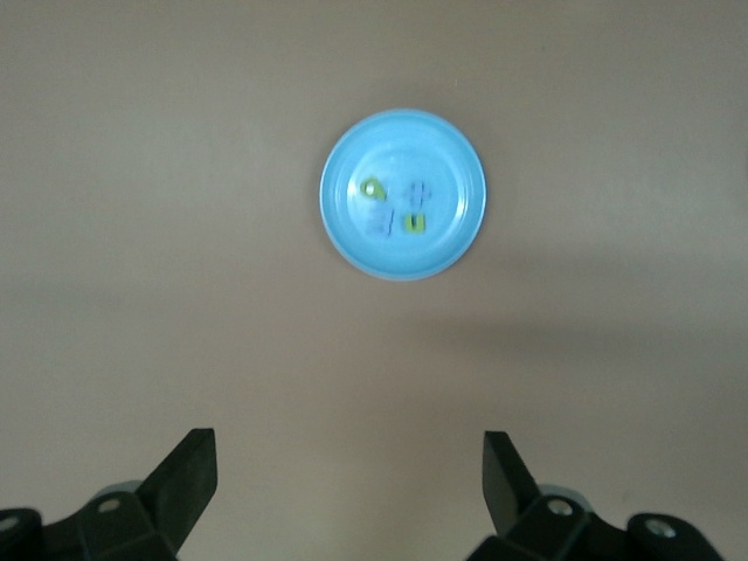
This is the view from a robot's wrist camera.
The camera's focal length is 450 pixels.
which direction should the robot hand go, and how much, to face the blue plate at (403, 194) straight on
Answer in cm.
Right: 4.2 centimetres and up: 13.9 centimetres.

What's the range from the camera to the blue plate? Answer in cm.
56.1 centimetres.

